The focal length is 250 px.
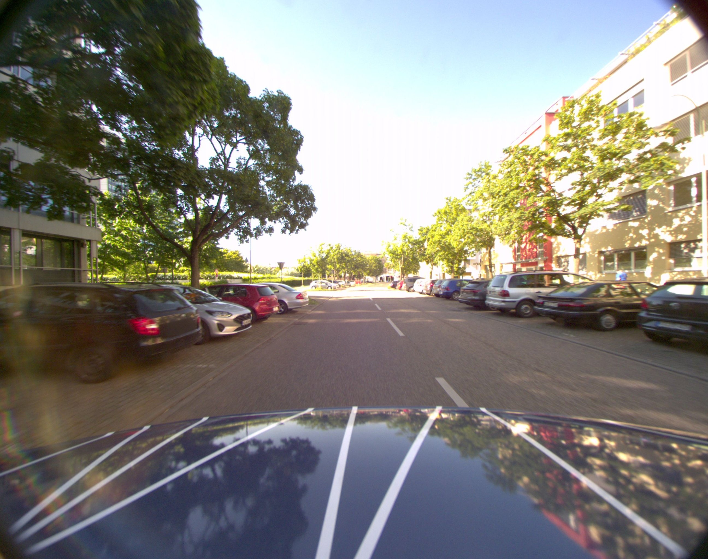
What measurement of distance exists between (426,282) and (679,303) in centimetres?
1781

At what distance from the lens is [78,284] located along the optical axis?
16.6 meters

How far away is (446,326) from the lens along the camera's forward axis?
8580 mm

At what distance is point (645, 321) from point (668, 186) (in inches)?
618

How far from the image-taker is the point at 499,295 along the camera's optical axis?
373 inches

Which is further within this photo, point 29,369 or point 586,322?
point 586,322

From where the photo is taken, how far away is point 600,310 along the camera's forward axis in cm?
654

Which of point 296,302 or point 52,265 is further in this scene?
point 52,265

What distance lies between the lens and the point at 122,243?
19998 millimetres

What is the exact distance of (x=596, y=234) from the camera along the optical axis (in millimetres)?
18150

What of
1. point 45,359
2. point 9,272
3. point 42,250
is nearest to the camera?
point 45,359

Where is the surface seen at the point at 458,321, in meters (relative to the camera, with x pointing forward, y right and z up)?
(9.64, 3.99, -1.50)

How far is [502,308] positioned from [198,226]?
51.9 ft

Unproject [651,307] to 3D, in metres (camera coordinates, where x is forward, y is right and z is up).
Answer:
(5.39, 6.41, -0.54)

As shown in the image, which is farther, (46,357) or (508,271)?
(508,271)

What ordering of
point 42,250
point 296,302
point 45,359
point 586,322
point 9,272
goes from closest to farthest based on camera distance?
point 45,359
point 586,322
point 296,302
point 9,272
point 42,250

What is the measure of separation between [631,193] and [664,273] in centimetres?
540

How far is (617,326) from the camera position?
257 inches

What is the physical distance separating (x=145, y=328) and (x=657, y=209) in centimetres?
2384

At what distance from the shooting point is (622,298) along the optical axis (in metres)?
6.97

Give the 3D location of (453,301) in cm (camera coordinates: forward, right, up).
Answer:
(1704, 668, -132)

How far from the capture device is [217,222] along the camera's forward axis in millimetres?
13961

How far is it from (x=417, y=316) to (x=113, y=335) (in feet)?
31.1
